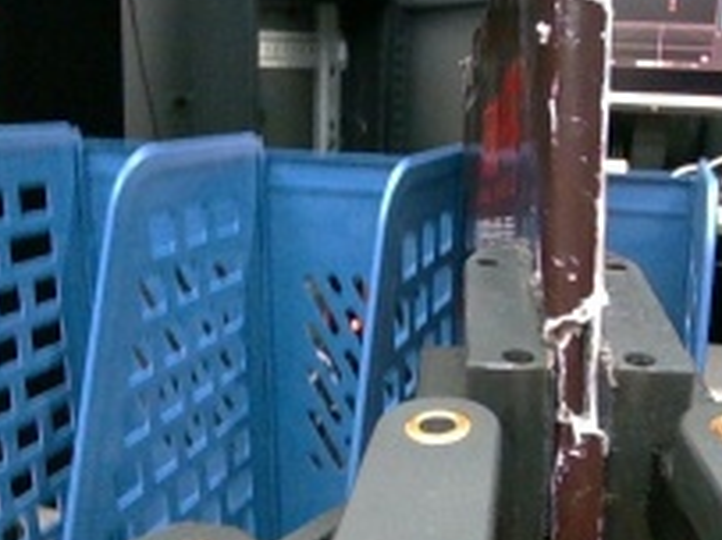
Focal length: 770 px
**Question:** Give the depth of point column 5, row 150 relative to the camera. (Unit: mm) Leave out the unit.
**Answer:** 305

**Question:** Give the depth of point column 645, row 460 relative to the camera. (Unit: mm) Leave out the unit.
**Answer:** 78

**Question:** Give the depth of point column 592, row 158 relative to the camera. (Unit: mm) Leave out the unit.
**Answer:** 72

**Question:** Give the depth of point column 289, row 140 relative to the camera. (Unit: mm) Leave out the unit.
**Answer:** 1955

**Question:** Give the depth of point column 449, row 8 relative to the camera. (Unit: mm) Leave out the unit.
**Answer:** 1745

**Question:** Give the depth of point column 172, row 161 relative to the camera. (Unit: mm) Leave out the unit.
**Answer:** 259

